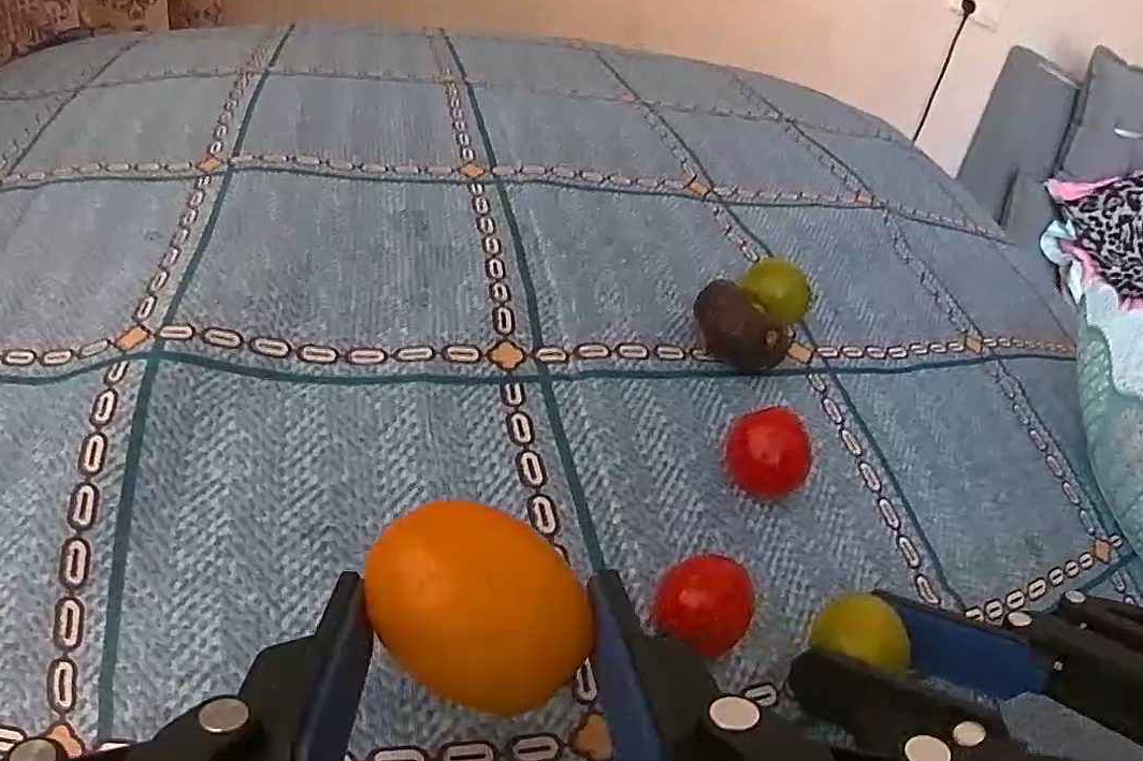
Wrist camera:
deeper of the blue checked cover at column 165, row 313 and the orange at column 476, row 604 = The blue checked cover.
the orange at column 476, row 604 - width = 42 millimeters.
viewer distance to the green fruit at column 858, row 624 = 138 millimeters.
point-to-point distance the blue checked cover at column 165, row 313–the orange at column 476, row 604 = 163 millimeters.
